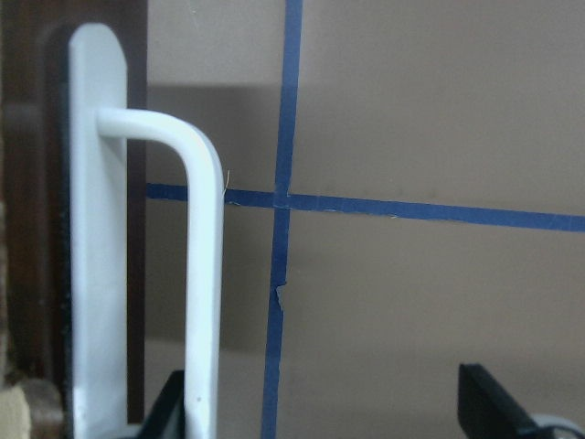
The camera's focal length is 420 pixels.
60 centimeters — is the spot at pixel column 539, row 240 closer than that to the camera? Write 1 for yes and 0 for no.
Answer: 1
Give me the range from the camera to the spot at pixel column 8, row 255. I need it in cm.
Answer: 10.9
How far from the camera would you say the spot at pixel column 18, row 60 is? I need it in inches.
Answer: 4.1
